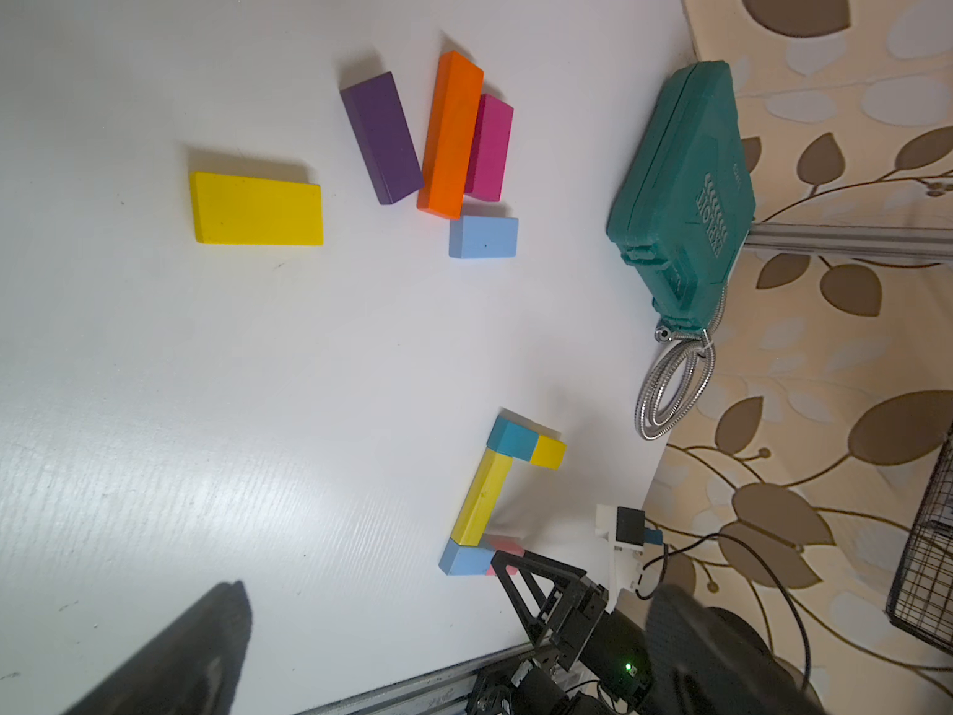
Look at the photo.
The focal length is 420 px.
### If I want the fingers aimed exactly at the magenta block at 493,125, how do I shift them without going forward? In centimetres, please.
Right: 3.1 centimeters and up: 10.0 centimeters

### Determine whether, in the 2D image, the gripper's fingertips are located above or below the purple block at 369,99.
Below

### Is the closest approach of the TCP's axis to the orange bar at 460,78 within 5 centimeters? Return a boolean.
False

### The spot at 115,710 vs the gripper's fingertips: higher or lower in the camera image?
Lower

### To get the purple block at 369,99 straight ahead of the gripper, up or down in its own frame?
Up

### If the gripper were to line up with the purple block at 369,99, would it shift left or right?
Left

